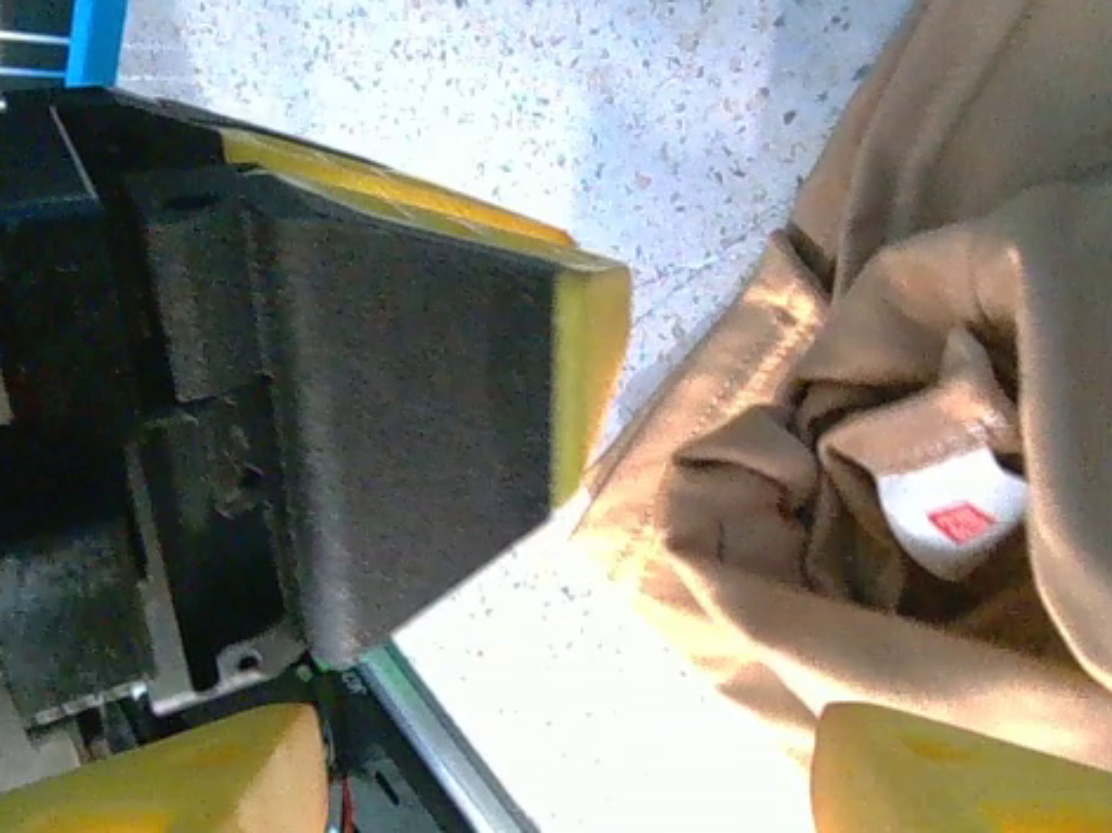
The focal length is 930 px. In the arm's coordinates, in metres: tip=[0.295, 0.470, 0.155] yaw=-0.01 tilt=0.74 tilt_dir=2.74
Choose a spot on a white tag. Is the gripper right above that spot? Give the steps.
White tag: at (950, 506)
Where the gripper would land: (887, 537)
Gap right in the picture ≈ 0.012 m
Gap up in the picture ≈ 0.009 m
Picture right, in the arm's axes = (cos(yaw), sin(yaw)) = (cos(-0.01), sin(-0.01)) = (1.000, -0.010)
Picture up, in the arm's axes = (-sin(yaw), cos(yaw)) = (0.010, 1.000)
Move = gap right × picture right + gap up × picture up = 0.012 × (1.000, -0.010) + 0.009 × (0.010, 1.000) = (0.012, 0.009) m
Target = tip + move = (0.295, 0.470) + (0.012, 0.009) = (0.307, 0.479) m
Length of the move = √(0.012² + 0.009²) = 0.015 m
Lined up (within 0.02 m)? 0.015 < 0.02, so yes
